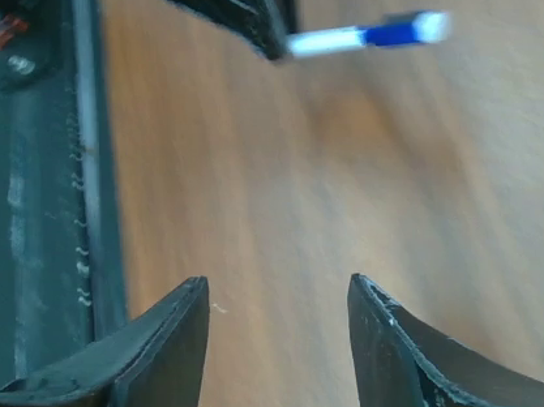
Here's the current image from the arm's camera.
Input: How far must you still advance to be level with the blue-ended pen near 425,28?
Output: The blue-ended pen near 425,28: 114 millimetres.
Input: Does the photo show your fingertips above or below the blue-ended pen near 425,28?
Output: In the photo, the fingertips are below the blue-ended pen near 425,28.
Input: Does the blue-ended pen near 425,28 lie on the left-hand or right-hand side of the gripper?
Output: Right, judging by the image.
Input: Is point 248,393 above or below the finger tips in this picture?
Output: Point 248,393 appears below the finger tips in the picture.
